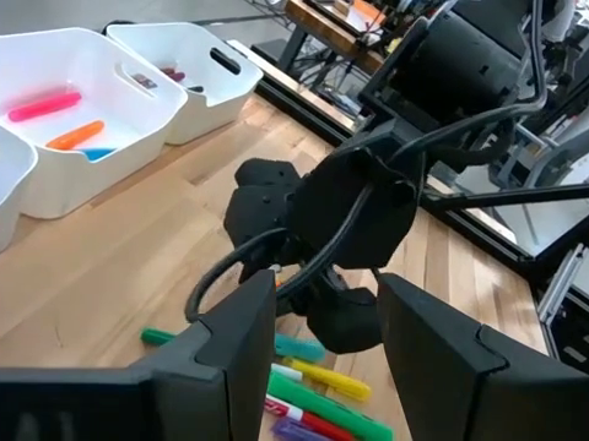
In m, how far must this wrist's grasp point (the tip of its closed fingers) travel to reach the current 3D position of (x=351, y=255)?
0.111

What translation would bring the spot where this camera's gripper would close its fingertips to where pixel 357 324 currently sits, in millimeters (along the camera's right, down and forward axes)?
(37, 60, 195)

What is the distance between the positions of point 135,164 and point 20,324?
0.194 m

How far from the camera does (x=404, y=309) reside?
8.7 centimetres

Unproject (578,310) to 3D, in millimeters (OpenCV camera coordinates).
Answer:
(524, 166, 719)

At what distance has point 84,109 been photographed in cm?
44.9

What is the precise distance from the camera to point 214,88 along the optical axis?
613 mm

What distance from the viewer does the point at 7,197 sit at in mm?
257

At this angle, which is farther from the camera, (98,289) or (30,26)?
(30,26)

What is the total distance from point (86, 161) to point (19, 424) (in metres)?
0.313

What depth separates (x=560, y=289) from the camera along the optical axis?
0.661m

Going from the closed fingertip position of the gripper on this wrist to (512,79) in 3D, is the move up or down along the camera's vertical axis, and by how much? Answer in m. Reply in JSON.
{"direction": "up", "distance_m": 0.107}

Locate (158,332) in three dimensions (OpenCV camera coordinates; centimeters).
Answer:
(-10.4, 8.7, 30.5)

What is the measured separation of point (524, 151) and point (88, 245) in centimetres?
291.8

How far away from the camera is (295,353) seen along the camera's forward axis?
355 millimetres

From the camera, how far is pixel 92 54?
1.422ft

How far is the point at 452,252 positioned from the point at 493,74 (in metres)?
0.469

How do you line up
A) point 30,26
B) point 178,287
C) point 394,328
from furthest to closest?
point 30,26 > point 178,287 > point 394,328

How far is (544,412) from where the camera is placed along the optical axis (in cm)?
4.7

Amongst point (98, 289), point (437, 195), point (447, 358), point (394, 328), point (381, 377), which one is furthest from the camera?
point (437, 195)

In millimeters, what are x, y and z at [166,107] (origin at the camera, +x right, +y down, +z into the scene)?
(-141, -125, 439)

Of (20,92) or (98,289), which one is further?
(20,92)

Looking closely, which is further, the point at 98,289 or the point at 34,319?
the point at 98,289

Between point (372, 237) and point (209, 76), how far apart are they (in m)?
0.494

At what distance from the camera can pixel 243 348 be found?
0.213ft

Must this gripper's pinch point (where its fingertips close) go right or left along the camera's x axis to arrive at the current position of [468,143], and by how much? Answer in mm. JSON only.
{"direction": "right", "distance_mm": 95}

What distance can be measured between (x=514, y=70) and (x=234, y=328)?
25.3 centimetres
